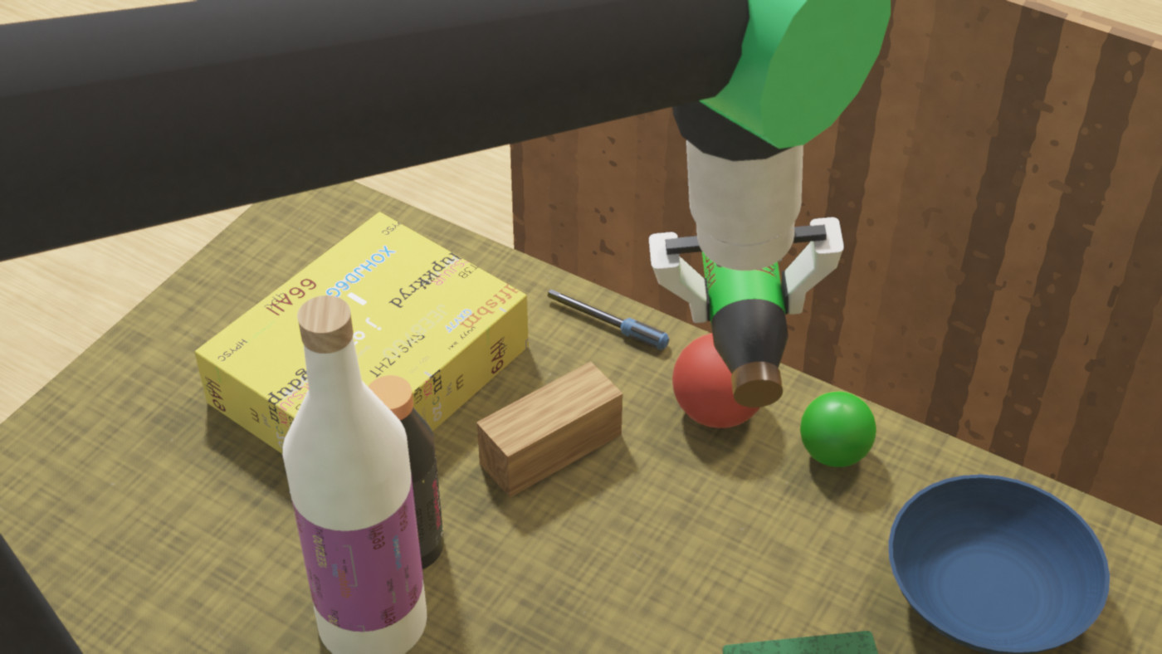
Prompt: What's the spatial distance between the point at (395,519) and the block seen at (549,428)?
[A] 0.21 metres
[B] 0.14 metres
Response: A

Prompt: How far apart are the ball seen at (837,429) and the box seen at (396,327) in real space, point to point?
[A] 0.34 metres
[B] 0.24 metres
Response: A

Prompt: From this vantage point, how far off is the bowl seen at (998,564)?
[A] 1.15 metres
[B] 0.61 metres
Response: A

Prompt: Are the camera and the ball seen at (837,429) separated by more than 0.67 metres?
[A] Yes
[B] No
Response: A

Prompt: Depth ordering question: the block seen at (549,428) in front of the point at (395,519) relative to the camera?
[A] No
[B] Yes
Response: A

Prompt: depth from camera for the point at (639,292)
[A] 1.89 metres
[B] 3.48 metres
Response: A

Prompt: Say whether the point at (1084,319) sits closer to the lens than the box seen at (396,327) does.
[A] Yes
[B] No
Response: B

Prompt: need distance the bowl seen at (998,564) to the point at (962,622)
[A] 0.09 metres
[B] 0.06 metres
Response: B

